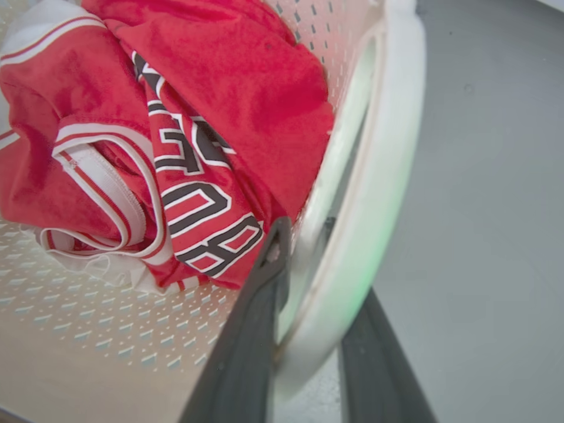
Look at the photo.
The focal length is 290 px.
Operator: Say whether pixel (x=284, y=113) is located less than 8cm from the camera that shot this.
Options: No | Yes
Robot: No
Operator: Estimate the extra distance from the camera to pixel (x=425, y=325) compared with pixel (x=230, y=236).
Options: 6.7cm | 11.5cm
Robot: 6.7cm
Operator: Estimate the camera's range to pixel (x=85, y=124).
Options: 18.9cm | 26.7cm
Robot: 18.9cm
Operator: What's the depth to pixel (x=138, y=356)?
Options: 16.8cm | 9.7cm
Robot: 16.8cm
Operator: Say the depth of pixel (x=9, y=270).
Options: 9.7cm | 19.2cm
Robot: 19.2cm
Operator: Tell me the distance from the viewpoint to pixel (x=95, y=133).
Options: 9.5cm | 18.8cm
Robot: 18.8cm
Operator: Tell me the distance between pixel (x=425, y=325) and pixel (x=230, y=236).
Options: 18.8cm | 34.3cm
Robot: 18.8cm
